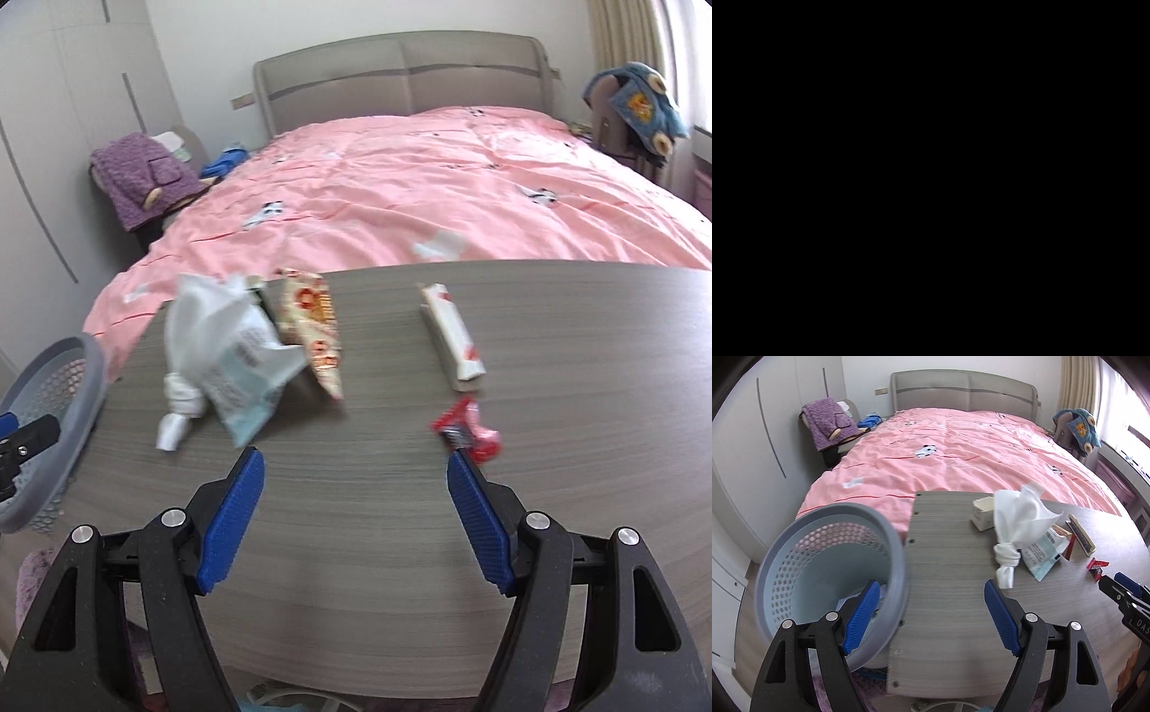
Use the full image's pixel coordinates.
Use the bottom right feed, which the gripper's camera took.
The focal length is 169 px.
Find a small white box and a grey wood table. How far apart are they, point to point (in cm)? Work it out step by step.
Small white box: pixel (981, 517), depth ≈ 22.1 cm
Grey wood table: pixel (944, 561), depth ≈ 21.3 cm
Gap in the image plane ≈ 7.7 cm
Depth gap = 22.1 - 21.3 = 0.8 cm
Total distance = sqrt(gap in the image plane^2 + depth gap^2) = sqrt(7.7^2 + 0.8^2) = 7.7 cm
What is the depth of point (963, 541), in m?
0.231
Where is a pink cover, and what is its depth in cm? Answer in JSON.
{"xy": [958, 452], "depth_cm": 57.7}
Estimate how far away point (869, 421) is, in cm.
133.3
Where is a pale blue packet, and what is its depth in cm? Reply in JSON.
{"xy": [1043, 558], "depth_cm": 18.7}
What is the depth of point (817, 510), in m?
0.243
